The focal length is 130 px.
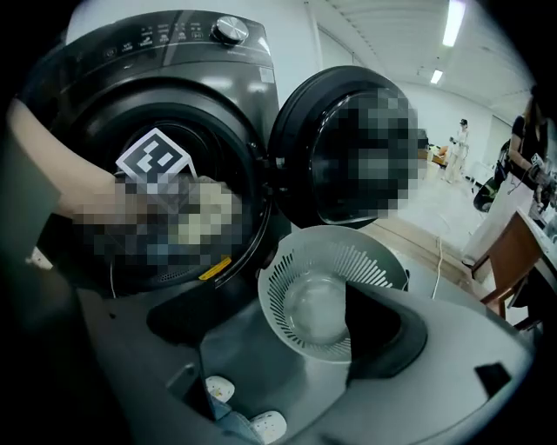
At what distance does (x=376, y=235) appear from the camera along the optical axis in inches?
31.33

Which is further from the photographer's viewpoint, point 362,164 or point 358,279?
point 358,279

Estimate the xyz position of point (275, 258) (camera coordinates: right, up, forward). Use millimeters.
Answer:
(-10, -112, 369)

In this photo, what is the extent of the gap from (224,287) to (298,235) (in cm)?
27.6

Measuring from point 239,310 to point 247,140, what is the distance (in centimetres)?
60.2

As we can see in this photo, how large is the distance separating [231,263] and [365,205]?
418mm

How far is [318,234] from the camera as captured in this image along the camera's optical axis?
15.49 inches

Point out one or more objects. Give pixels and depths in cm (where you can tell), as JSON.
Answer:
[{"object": "pale slatted basket", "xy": [365, 262], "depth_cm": 35.5}, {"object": "machine", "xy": [175, 65]}, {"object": "floor", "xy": [431, 230]}, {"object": "bare forearm", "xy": [52, 161]}]

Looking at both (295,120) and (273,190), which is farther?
(273,190)

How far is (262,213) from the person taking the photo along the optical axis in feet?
1.215

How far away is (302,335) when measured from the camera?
0.377 m

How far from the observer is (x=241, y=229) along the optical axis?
0.358 meters

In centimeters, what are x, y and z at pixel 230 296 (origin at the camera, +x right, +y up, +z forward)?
(-16.5, -26.3, 39.3)

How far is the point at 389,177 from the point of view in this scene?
281 millimetres

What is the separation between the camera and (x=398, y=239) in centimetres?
73.6

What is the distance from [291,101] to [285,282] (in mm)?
518

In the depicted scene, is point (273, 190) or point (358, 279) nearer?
point (273, 190)

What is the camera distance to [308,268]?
19.85 inches
